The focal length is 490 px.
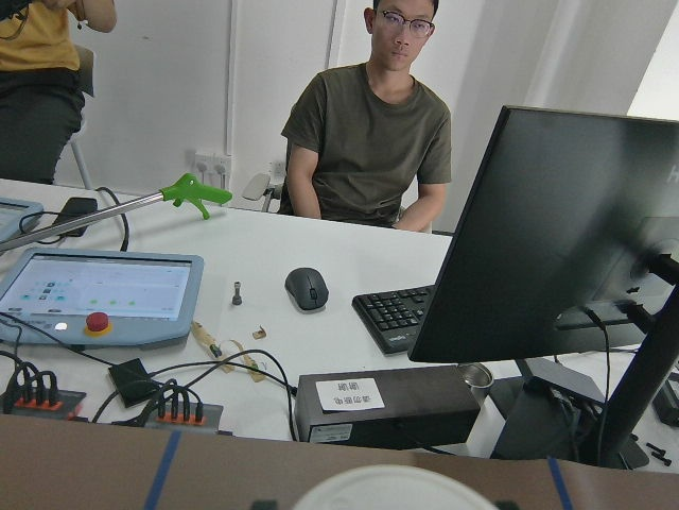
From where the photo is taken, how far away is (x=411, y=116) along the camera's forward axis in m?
1.430

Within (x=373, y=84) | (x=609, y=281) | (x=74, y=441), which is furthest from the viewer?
(x=373, y=84)

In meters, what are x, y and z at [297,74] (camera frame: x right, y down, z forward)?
(-0.191, -0.787, 2.165)

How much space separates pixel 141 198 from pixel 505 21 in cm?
178.7

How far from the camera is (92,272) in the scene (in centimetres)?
81.3

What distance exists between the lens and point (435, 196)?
1.502 m

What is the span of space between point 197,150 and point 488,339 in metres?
2.028

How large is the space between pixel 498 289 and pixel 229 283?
513 mm

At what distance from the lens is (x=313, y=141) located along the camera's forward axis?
4.731 feet

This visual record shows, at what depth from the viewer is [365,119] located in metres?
1.433

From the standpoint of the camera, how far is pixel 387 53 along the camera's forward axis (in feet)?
4.364

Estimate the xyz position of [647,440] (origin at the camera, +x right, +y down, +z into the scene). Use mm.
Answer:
(454, 277, 723)

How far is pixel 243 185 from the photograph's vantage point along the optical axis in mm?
2436

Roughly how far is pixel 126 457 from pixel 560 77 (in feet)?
6.249

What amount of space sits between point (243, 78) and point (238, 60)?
77 mm

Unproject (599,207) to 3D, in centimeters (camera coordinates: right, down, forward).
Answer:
(26.5, -4.7, 50.1)

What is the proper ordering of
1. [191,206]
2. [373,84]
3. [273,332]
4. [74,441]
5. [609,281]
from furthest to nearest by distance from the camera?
[373,84] → [191,206] → [273,332] → [609,281] → [74,441]

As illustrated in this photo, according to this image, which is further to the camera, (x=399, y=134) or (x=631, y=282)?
(x=399, y=134)

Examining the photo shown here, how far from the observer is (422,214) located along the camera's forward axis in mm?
1490

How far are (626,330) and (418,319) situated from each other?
1.047 feet

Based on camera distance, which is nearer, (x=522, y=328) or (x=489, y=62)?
(x=522, y=328)

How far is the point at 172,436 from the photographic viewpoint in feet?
1.616

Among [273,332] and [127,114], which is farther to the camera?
[127,114]
